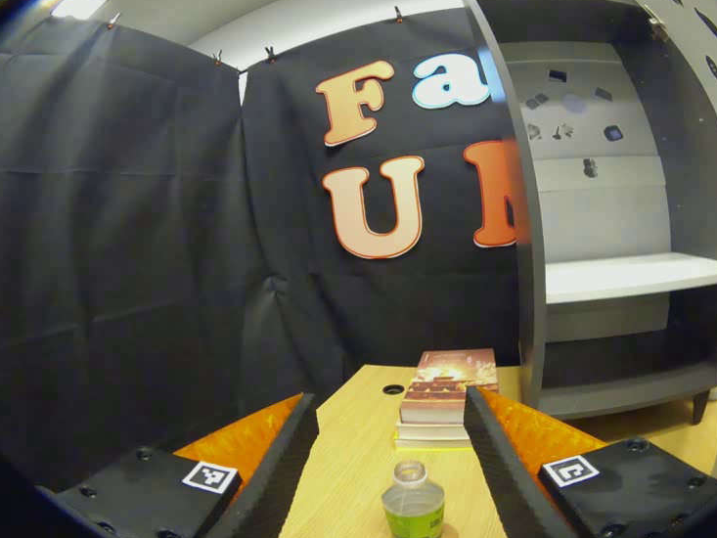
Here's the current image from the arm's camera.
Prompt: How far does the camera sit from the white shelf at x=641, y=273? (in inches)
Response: 12.5 in

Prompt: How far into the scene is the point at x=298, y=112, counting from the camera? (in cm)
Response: 94.6 cm

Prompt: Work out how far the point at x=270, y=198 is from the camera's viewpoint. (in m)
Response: 0.988 m

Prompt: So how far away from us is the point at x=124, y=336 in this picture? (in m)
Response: 0.569 m

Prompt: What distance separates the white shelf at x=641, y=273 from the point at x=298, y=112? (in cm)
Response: 108.7 cm

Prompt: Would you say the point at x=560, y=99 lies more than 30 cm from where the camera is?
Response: yes

